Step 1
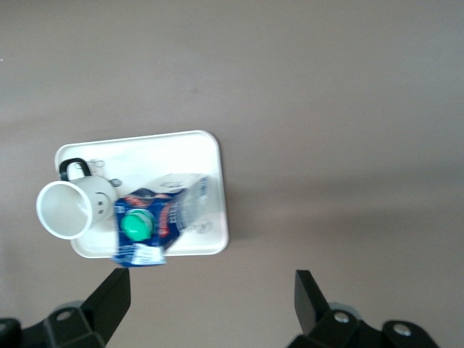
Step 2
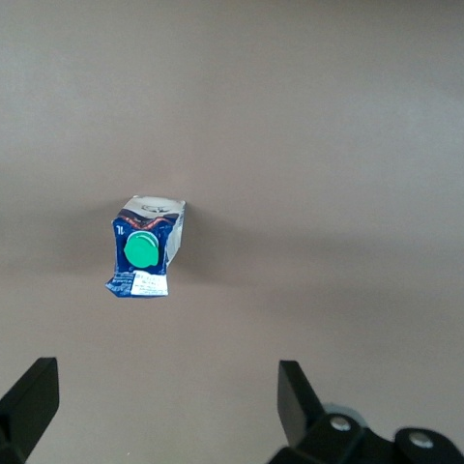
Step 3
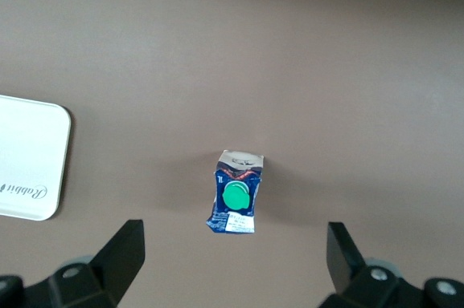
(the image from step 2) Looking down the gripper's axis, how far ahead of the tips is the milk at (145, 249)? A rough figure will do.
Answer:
8 inches
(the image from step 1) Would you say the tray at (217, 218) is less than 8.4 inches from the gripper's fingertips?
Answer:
No
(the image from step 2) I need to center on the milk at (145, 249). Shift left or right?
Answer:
Left
